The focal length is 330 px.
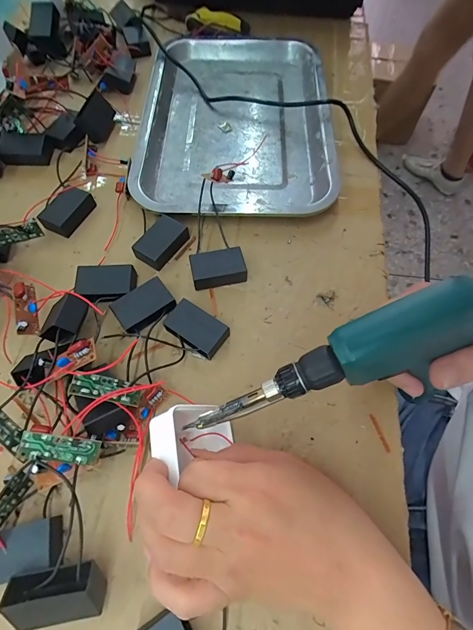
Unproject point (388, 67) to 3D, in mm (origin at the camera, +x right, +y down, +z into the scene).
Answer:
(710, -1161, 1554)

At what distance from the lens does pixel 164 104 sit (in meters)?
0.406

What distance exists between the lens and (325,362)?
0.184 meters

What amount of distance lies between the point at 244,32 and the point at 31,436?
22.56 inches

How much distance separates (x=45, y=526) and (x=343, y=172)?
0.405 meters

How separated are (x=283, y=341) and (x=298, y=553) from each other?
15.2 cm

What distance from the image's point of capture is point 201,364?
270mm

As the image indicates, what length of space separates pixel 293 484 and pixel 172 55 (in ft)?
1.686

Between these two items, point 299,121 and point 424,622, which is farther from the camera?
point 299,121

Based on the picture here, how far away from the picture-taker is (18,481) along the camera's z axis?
8.76 inches

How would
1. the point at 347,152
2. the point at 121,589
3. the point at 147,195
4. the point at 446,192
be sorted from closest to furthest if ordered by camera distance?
the point at 121,589, the point at 147,195, the point at 347,152, the point at 446,192

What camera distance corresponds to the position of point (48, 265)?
31.1cm

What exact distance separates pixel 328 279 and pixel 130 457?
0.220m

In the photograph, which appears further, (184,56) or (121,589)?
(184,56)

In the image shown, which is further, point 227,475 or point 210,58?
point 210,58

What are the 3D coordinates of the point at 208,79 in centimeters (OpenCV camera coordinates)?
(-3.6, -30.9, 43.4)

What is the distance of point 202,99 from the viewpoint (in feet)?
1.359

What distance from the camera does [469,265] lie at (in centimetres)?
132.4

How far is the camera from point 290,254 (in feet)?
1.040

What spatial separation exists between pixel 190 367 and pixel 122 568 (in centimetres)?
13.6

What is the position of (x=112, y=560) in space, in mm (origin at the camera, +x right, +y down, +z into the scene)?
(-79, 158, 213)

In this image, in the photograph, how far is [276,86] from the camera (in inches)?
17.09

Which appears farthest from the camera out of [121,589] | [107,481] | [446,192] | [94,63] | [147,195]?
[446,192]
